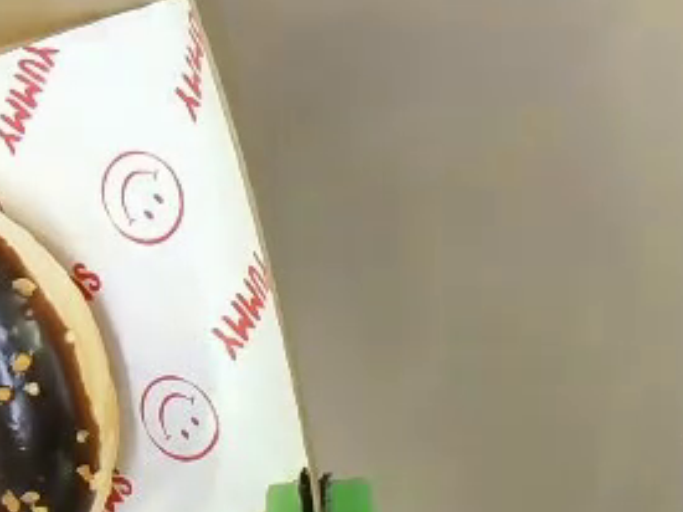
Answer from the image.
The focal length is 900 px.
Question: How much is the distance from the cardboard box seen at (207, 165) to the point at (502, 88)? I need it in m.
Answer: The distance is about 0.288 meters.

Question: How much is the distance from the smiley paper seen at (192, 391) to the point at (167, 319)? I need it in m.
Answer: The distance is about 0.015 meters.

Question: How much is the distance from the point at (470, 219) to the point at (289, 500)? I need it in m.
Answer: The distance is about 0.311 meters.

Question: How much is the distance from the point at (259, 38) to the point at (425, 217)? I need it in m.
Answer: The distance is about 0.117 meters.

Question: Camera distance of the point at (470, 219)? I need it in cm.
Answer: It's 43.5 centimeters away.

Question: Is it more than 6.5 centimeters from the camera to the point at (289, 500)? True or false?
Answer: True

